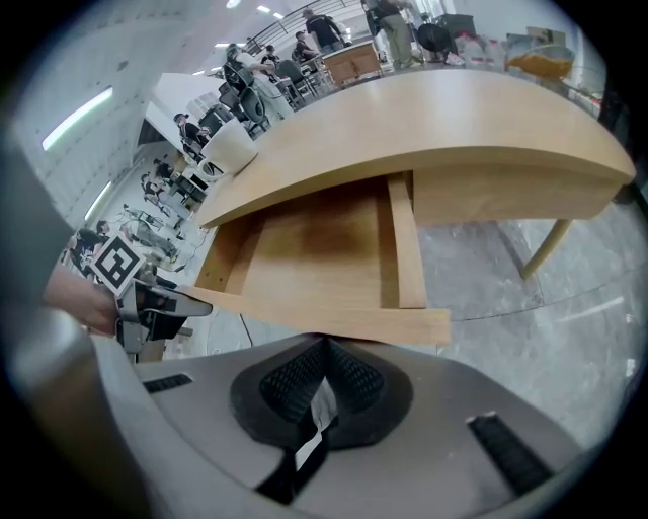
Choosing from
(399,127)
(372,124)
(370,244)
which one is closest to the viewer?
(399,127)

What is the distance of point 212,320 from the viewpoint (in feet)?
2.792

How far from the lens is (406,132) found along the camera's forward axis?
97 millimetres

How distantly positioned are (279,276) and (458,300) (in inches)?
19.77

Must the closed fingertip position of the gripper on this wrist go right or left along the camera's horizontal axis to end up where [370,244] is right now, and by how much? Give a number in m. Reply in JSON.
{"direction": "right", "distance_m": 0.065}

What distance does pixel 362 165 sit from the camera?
0.345ft

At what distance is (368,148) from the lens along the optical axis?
0.353 ft

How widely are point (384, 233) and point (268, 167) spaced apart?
0.182 meters

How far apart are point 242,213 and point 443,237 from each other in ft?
1.977

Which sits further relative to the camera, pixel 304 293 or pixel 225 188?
pixel 225 188

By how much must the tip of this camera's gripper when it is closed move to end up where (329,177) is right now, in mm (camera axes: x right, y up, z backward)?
(11, 117, -14)

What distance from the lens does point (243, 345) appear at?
64.0 centimetres

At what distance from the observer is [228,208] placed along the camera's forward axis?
193 millimetres

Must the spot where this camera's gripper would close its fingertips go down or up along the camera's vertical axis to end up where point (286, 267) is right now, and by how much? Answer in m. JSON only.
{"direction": "up", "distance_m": 0.031}

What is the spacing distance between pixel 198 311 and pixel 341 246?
24.2cm

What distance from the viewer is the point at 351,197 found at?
0.782 ft

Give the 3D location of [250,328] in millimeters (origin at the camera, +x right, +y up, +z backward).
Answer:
(-366, -376, -663)

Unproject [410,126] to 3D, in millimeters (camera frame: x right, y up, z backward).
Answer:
(75, 111, -99)

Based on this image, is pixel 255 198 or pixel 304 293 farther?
pixel 304 293

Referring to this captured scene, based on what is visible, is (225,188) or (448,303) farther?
(448,303)

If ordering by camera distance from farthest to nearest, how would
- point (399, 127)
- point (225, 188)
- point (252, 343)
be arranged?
1. point (252, 343)
2. point (225, 188)
3. point (399, 127)

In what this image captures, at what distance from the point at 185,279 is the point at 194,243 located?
22.84 inches

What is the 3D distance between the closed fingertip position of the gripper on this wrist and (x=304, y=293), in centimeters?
9.7

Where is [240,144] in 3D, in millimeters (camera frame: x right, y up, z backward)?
(-167, 217, -242)

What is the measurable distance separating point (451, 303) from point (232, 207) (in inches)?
22.88

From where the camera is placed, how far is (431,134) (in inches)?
3.31

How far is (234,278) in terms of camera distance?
11.41 inches
